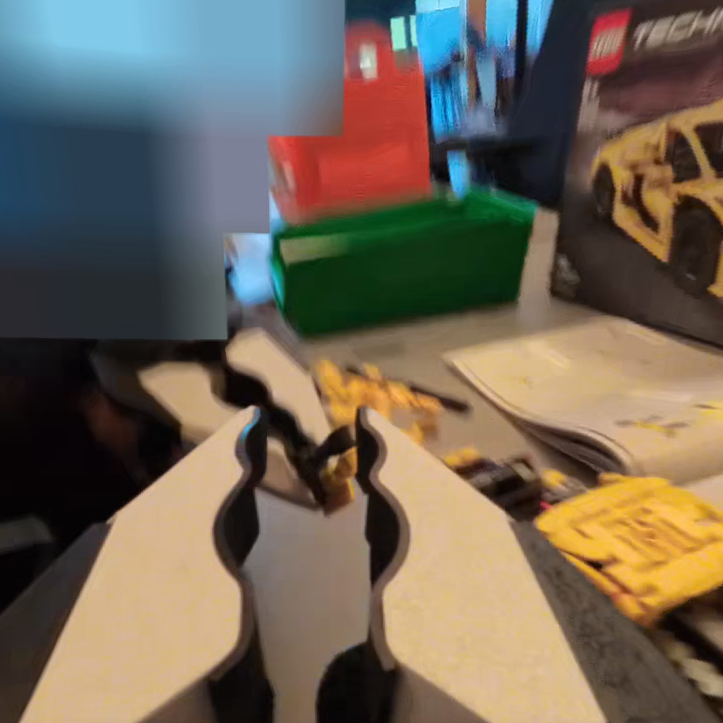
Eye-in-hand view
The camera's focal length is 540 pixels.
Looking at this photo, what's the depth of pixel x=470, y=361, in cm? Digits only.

53.7

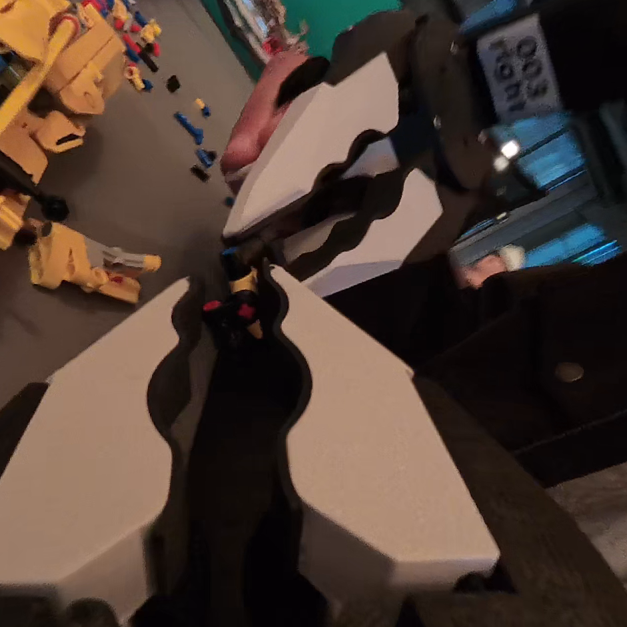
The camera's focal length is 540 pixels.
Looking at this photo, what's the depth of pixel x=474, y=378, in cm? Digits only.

33.9

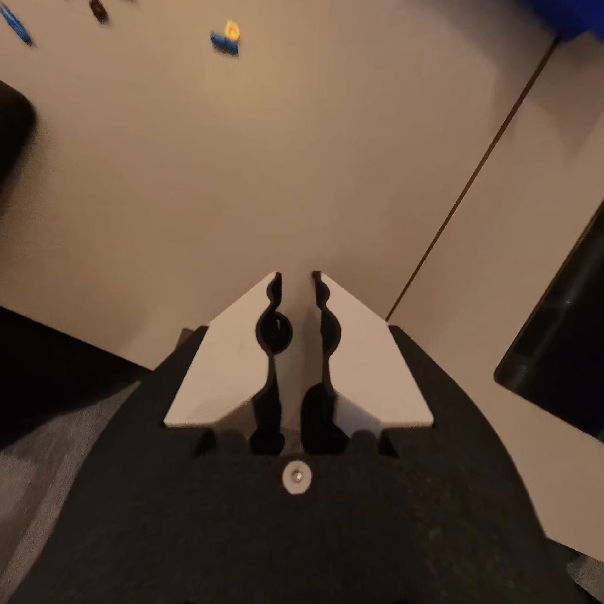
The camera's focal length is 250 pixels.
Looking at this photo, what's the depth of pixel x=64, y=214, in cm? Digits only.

16.0

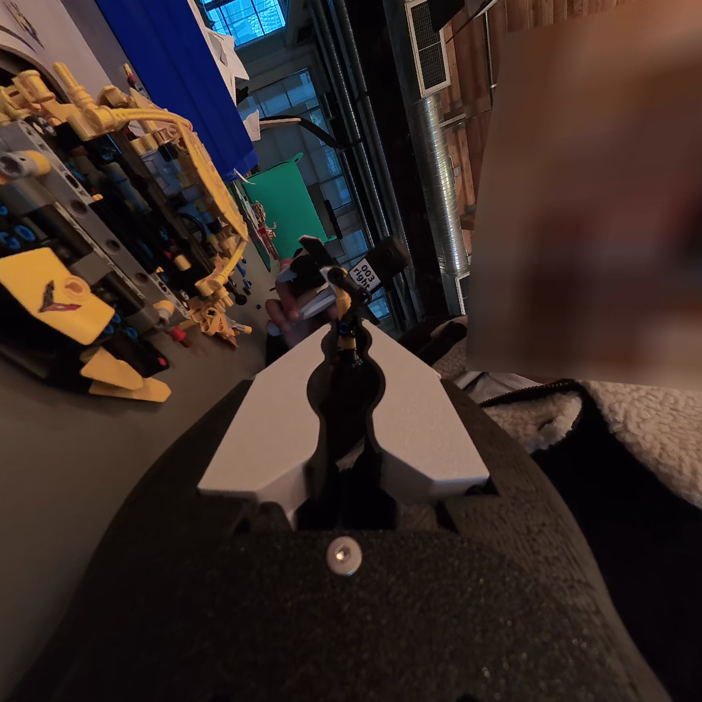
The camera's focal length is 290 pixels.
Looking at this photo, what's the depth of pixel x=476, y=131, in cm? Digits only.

364.0

